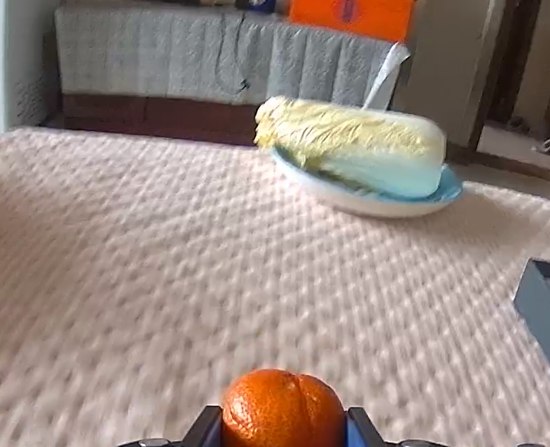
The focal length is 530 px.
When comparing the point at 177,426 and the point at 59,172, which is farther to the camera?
the point at 59,172

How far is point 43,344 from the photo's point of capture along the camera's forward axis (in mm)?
280

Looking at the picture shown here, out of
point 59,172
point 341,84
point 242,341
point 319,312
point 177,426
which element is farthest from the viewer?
point 341,84

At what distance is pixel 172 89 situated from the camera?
179.3cm

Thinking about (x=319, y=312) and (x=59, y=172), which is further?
(x=59, y=172)

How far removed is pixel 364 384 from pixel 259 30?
158.9 cm

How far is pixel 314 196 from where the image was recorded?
498 millimetres

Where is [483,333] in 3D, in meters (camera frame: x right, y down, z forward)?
(0.150, 0.076, 0.352)

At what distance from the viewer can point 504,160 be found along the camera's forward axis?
7.952 ft

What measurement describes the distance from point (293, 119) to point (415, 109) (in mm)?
1807

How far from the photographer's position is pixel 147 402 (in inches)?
9.98

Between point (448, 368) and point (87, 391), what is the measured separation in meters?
0.217

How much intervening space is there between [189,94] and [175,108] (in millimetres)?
72

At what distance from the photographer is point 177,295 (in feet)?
1.124

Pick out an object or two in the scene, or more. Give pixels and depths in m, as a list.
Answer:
- mandarin (283, 428): 0.125 m

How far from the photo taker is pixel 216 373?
0.283m

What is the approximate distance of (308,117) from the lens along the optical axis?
524mm

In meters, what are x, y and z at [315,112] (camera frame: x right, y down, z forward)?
(0.040, -0.112, 0.525)
